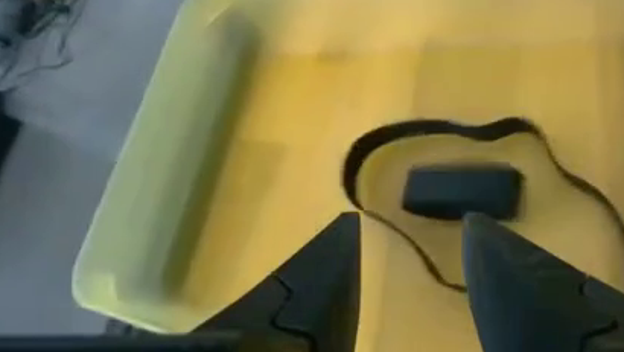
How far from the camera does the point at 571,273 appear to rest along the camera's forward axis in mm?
72

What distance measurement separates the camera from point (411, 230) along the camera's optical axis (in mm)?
237

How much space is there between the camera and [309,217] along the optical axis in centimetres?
27.3

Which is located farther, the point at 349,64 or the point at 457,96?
the point at 349,64

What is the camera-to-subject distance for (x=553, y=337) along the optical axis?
0.063 meters

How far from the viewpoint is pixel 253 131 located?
1.041 ft

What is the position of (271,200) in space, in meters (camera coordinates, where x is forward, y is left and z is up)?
(0.292, 0.022, -0.014)

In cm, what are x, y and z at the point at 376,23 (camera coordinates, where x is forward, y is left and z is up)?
(27.2, -3.7, 8.6)

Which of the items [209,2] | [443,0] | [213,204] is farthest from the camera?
[213,204]

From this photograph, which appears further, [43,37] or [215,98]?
[43,37]

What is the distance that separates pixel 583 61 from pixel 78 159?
192.3 cm

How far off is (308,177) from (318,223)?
29 mm

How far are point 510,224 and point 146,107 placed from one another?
0.198 metres

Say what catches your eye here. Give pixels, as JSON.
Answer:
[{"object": "black band", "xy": [484, 131]}]

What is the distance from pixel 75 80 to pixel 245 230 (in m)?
2.041

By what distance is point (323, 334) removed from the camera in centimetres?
6.4

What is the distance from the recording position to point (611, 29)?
0.209 metres

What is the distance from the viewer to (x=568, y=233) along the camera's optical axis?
198mm
